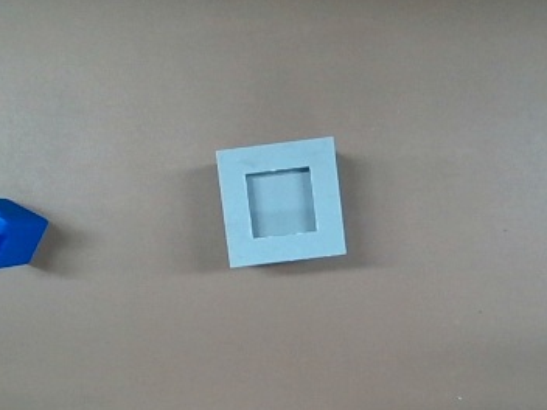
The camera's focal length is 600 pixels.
At what distance from the camera does the surface at (170, 264) appear (cm)? 54.0 centimeters
The surface at (409, 260) from the surface at (170, 264), distance (cm)? 21.6 centimeters
Judging from the image, how far is the surface at (205, 149) from the surface at (221, 320) (cm)? 15.4 centimeters
distance camera the surface at (409, 260)
Use cm. 53.8 centimeters
How far away does the surface at (221, 320) sit from the point where this was shot (cm)? 53.9 centimeters
Find the real distance, not the image one, between the surface at (505, 184) and the surface at (59, 196). Use cm. 40.1 centimeters
What's the depth to the surface at (59, 196) (cm)? 54.3 centimeters
